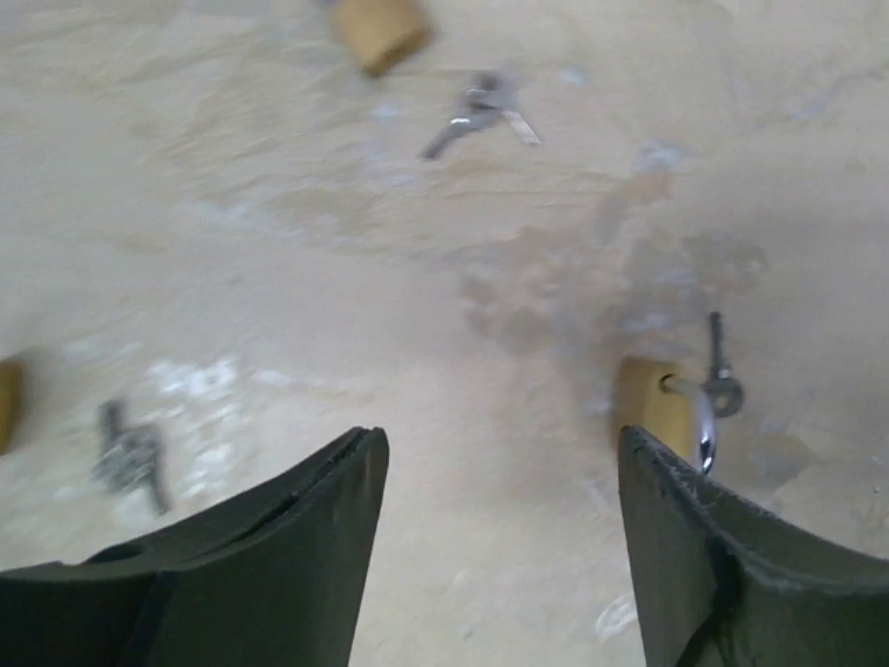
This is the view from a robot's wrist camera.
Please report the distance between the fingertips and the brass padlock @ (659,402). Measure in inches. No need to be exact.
Distance is 3 in.
